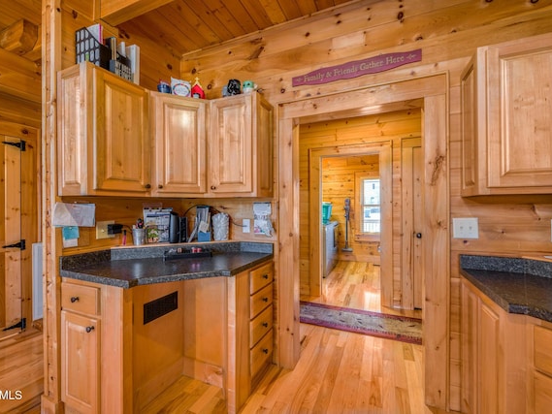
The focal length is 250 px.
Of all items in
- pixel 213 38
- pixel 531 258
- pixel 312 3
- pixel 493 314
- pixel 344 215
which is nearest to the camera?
pixel 493 314

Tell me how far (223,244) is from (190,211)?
503 mm

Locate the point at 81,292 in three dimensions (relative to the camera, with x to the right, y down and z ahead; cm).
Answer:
(-114, 50, 151)

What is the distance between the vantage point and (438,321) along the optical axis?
5.35ft

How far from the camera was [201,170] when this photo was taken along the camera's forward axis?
203 centimetres

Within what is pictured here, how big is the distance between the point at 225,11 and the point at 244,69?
0.43 meters

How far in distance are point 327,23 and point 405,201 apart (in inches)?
84.5

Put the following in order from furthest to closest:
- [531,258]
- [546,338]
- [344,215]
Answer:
[344,215] > [531,258] > [546,338]

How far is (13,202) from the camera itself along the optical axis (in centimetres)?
274

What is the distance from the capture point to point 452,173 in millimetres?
1614

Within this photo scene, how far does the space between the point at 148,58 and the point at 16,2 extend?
95 centimetres

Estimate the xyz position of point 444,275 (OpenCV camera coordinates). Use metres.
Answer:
(1.11, 0.45, 1.62)

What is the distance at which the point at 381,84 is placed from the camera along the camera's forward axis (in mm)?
1769

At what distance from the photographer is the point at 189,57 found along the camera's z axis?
252cm

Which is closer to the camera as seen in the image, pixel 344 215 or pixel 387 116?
pixel 387 116

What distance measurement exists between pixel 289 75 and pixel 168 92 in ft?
3.22

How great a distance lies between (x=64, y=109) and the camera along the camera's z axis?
5.27 feet

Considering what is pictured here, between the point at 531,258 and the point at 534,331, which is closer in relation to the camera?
the point at 534,331

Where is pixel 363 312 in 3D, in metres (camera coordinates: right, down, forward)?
(1.09, 1.31, 3.09)

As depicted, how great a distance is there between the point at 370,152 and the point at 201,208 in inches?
89.5

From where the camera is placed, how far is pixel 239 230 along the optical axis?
231 centimetres

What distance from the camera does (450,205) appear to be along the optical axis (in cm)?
162
